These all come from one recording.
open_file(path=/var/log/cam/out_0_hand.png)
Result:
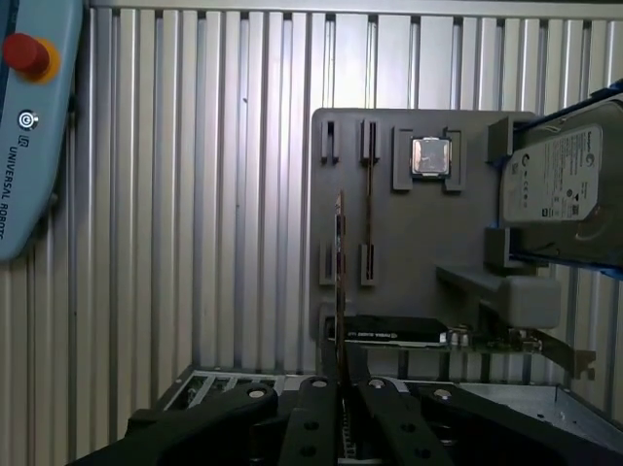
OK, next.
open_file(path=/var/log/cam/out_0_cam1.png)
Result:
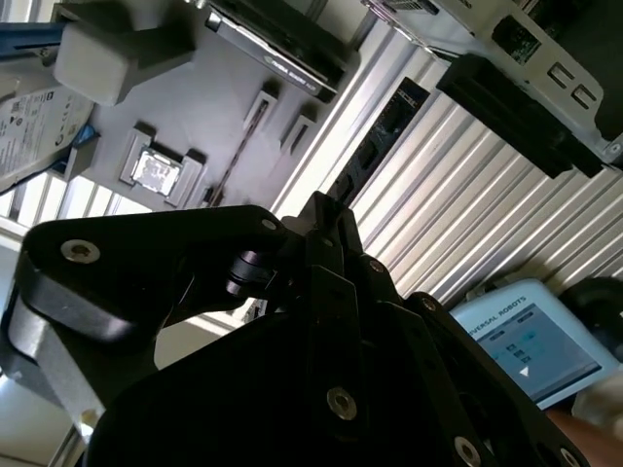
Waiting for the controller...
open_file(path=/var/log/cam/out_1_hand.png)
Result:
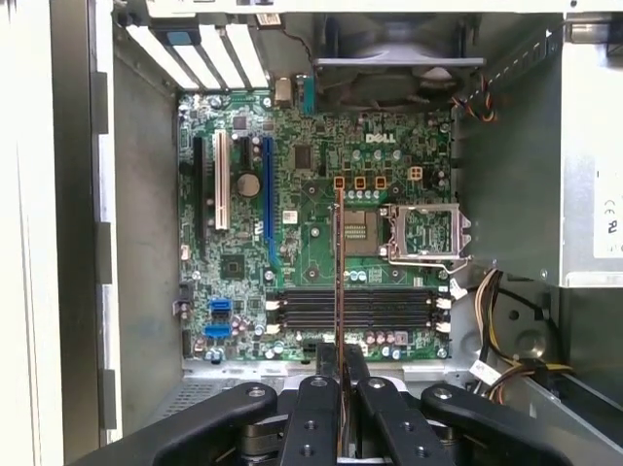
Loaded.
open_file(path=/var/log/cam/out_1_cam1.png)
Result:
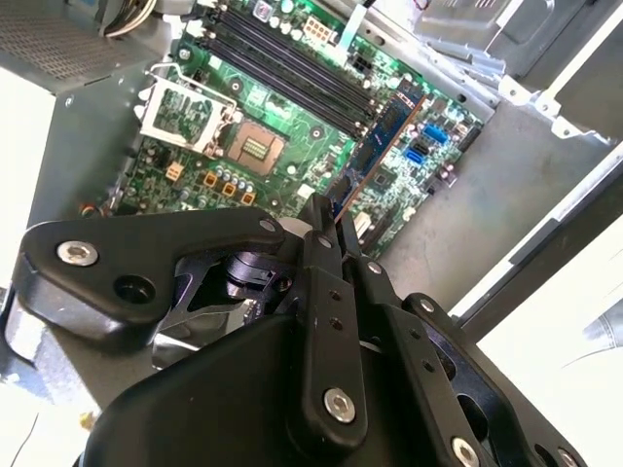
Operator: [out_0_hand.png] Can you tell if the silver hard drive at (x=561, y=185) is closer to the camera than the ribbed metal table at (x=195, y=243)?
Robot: Yes.
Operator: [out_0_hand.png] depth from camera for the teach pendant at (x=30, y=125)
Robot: 31.6 centimeters.
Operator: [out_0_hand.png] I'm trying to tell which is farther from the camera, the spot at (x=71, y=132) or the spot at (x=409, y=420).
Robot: The spot at (x=71, y=132).
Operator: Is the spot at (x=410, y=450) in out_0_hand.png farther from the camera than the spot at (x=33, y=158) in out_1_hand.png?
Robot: No.
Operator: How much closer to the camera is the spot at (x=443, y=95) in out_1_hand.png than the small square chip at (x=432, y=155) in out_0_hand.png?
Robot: 8.0 centimeters.
